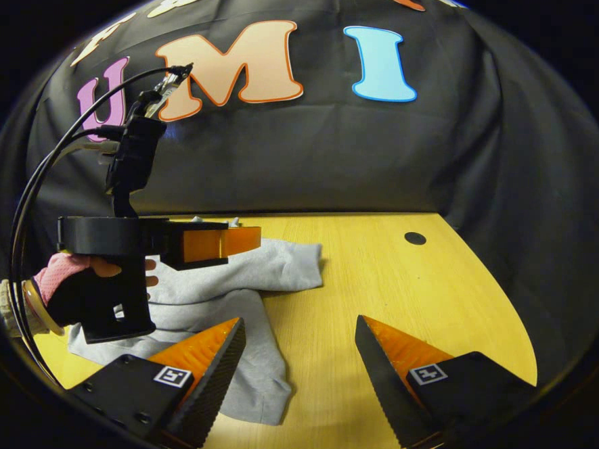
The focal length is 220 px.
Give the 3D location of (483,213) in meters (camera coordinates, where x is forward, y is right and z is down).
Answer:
(0.585, 0.674, -0.054)

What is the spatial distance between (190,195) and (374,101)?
21.94 inches

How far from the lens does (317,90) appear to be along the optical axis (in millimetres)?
417

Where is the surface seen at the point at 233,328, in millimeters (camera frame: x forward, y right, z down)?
(120, -42, 76)

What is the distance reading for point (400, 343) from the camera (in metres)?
0.094

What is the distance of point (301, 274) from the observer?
0.353 meters

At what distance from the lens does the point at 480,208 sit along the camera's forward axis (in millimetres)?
578

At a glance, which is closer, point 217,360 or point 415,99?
point 217,360

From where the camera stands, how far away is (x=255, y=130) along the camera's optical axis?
0.463 metres

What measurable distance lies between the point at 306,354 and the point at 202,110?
59.7 cm

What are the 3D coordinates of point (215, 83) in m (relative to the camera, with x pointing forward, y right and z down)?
(0.389, -0.203, -0.387)

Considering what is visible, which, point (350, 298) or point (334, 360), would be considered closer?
point (334, 360)

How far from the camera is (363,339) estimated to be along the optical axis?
0.122 m

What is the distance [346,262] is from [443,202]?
42.1 centimetres

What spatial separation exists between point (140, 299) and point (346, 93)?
563mm

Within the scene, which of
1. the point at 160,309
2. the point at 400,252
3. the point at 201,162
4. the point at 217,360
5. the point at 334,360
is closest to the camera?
the point at 217,360

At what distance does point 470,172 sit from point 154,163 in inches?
37.43

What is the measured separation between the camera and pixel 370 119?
449mm

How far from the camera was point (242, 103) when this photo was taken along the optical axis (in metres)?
0.427

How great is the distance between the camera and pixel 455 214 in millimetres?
590

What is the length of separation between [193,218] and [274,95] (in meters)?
0.411

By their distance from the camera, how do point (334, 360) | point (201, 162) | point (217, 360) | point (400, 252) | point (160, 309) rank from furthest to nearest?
point (201, 162), point (400, 252), point (160, 309), point (334, 360), point (217, 360)
